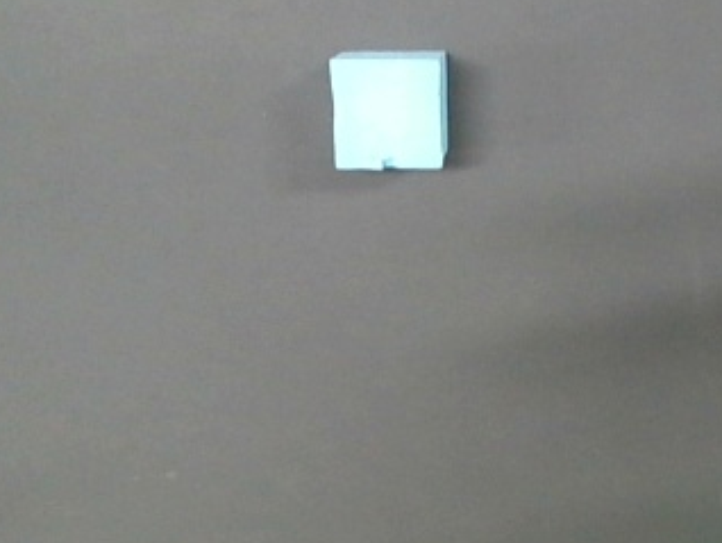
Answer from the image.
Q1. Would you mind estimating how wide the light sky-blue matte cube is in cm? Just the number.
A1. 6.2

